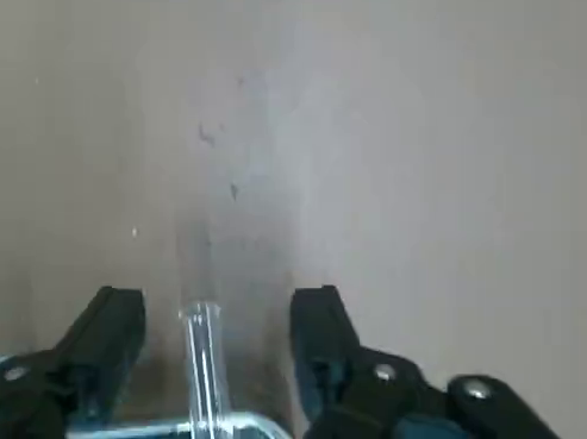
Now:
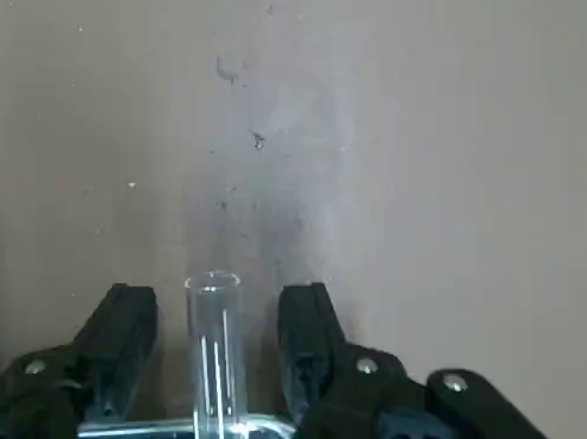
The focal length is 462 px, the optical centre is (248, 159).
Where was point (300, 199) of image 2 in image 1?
[270, 234]
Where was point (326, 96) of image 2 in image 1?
[288, 150]
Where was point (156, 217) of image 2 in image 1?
[155, 254]
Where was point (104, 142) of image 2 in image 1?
[110, 195]
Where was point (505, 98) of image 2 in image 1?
[432, 144]
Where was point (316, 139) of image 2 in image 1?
[280, 185]
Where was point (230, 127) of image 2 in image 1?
[211, 179]
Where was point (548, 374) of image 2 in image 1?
[471, 365]
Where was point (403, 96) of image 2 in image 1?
[349, 147]
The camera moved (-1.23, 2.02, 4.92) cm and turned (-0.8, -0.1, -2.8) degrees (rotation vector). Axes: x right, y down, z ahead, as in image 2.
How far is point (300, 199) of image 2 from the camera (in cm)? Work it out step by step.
Same point in image 1: (270, 234)
Lens distortion: small
With the camera's turn undone = (270, 234) rotated by (0.8, 0.1, 2.8) degrees = (267, 228)
Disparity in x = 267 - 300 = -33 px
Pixels from centre = 267 - 248 = 19 px
Depth = (focal length * move right - pixels from centre * move ahead) / disparity = (462 * (-1.23) - 19 * 4.92) / (-33) = (-568.26 - 93.48) / (-33) = -661.74 / (-33) = 20.1 cm
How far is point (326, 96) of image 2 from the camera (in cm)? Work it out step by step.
Same point in image 1: (288, 150)
Lens distortion: small
With the camera's turn undone = (288, 150) rotated by (0.8, 0.1, 2.8) degrees = (289, 146)
Disparity in y = 146 - 96 = 50 px
Pixels from centre = 146 - 159 = -13 px
Depth = (focal length * move down - pixels from centre * move ahead) / disparity = (462 * 2.02 - (-13) * 4.92) / 50 = (933.24 - (-63.96)) / 50 = 997.2 / 50 = 19.9 cm
